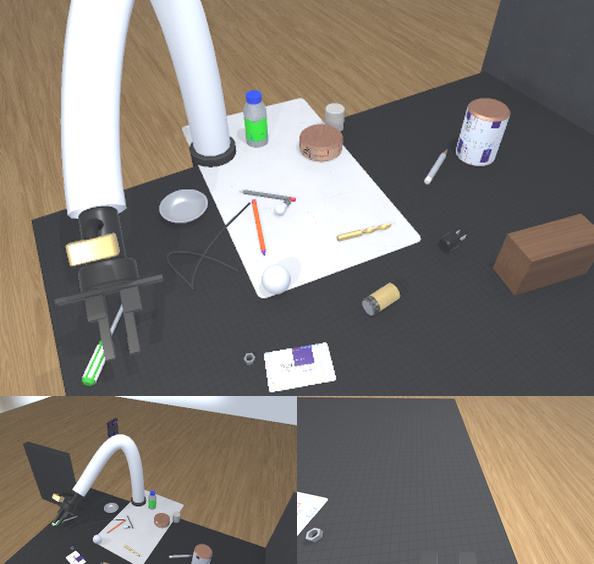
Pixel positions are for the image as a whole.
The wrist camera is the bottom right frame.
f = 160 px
What's the fingertip-to-target distance if the target is the nut?
a. 4.0 centimetres
b. 6.4 centimetres
c. 16.1 centimetres
d. 10.1 centimetres
Answer:
c. 16.1 centimetres
